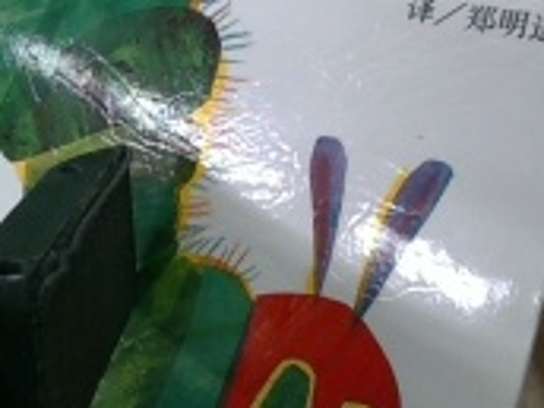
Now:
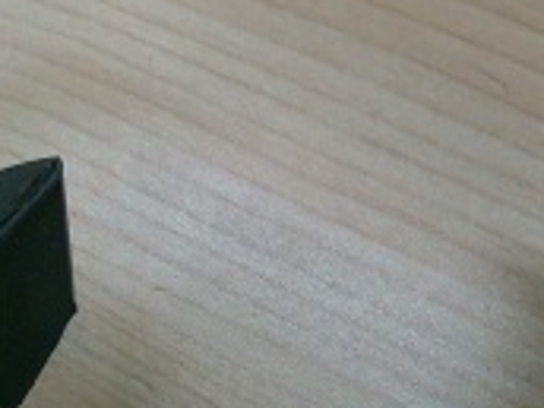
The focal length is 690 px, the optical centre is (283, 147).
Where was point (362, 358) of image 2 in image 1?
out of view
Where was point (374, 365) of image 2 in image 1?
out of view
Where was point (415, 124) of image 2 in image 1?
out of view
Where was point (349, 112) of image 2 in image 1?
out of view
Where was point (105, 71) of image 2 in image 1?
out of view
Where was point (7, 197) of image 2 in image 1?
on the gripper
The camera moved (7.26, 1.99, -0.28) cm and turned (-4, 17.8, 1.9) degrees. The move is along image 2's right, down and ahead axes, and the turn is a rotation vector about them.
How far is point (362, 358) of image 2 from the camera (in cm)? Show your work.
Same point in image 1: out of view, so can't triangulate
Depth by eye ~ 11.2 cm
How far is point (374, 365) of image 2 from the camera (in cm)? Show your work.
Same point in image 1: out of view, so can't triangulate
Depth by eye ~ 11.2 cm
